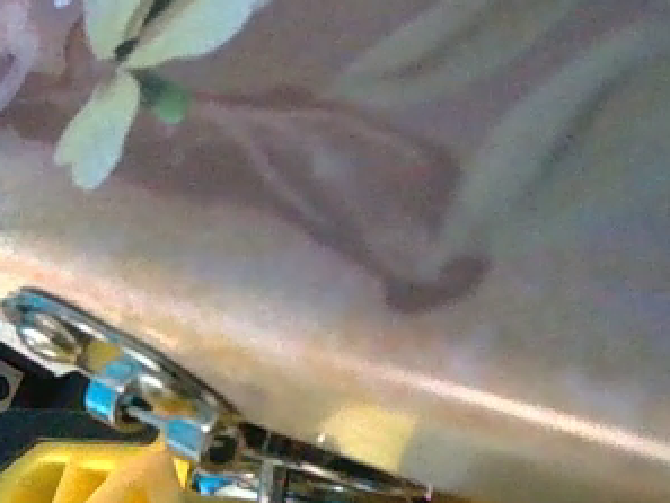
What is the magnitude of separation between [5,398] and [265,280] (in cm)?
16.0

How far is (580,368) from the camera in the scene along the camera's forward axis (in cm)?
4.4

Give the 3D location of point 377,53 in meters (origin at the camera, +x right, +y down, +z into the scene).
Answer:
(0.003, -0.014, 0.061)

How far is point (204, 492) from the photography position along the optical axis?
8.0cm

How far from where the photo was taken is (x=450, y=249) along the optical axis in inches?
2.01

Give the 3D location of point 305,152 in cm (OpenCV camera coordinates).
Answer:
(-0.2, -0.7, 6.0)

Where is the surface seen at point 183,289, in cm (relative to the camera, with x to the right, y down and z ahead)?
(-1.1, 0.3, 6.1)

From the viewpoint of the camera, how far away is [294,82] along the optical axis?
0.064 m

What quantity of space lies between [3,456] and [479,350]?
137 mm

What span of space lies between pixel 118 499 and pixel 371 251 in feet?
0.138

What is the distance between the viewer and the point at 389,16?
0.063 meters

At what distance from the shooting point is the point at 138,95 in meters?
0.074

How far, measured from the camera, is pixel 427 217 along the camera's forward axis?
0.053m

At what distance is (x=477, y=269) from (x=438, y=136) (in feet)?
0.033

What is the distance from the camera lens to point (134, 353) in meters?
0.070

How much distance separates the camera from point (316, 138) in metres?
0.061
